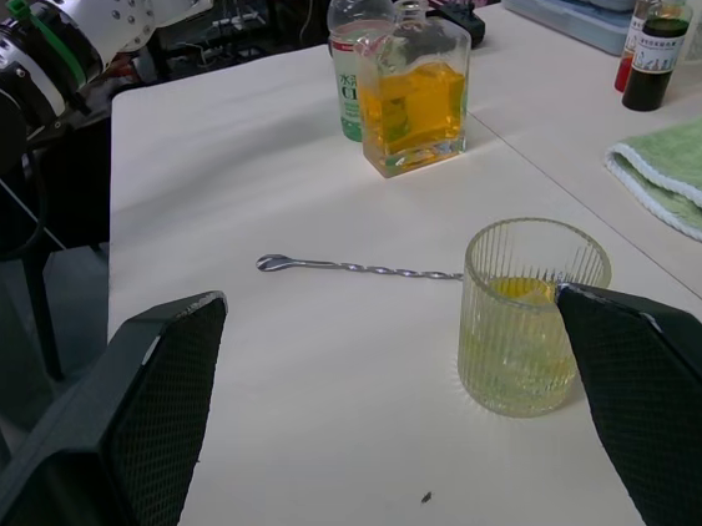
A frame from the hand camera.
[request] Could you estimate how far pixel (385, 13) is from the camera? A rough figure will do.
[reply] About 44 cm.
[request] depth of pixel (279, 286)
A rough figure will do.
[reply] About 38 cm.
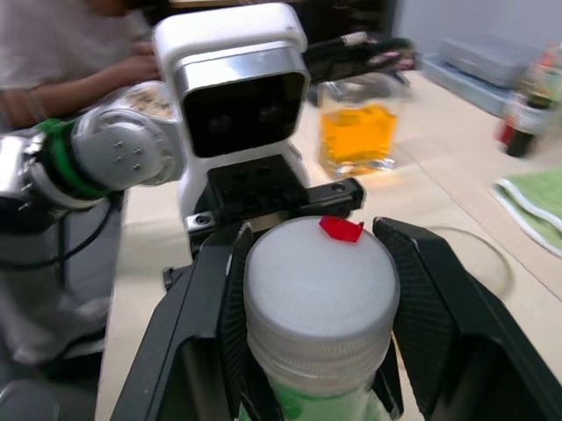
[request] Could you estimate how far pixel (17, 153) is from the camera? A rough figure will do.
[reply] About 24 cm.
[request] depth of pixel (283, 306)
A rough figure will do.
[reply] About 7 cm.
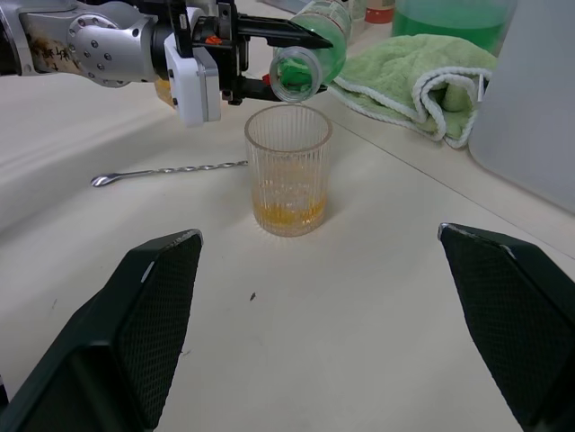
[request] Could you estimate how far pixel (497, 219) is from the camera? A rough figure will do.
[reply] About 34 cm.
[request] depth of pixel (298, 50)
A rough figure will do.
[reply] About 28 cm.
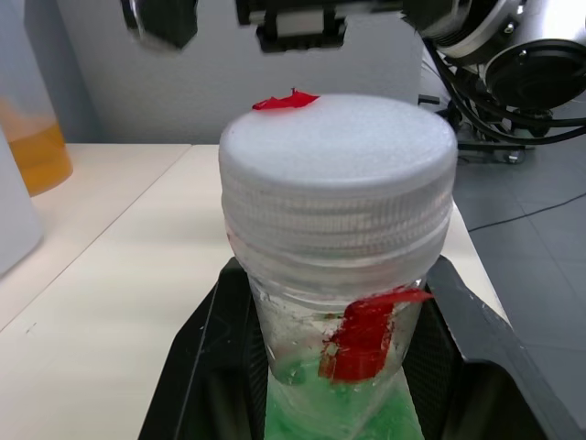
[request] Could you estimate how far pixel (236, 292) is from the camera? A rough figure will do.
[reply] About 7 cm.
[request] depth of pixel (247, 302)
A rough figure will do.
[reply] About 7 cm.
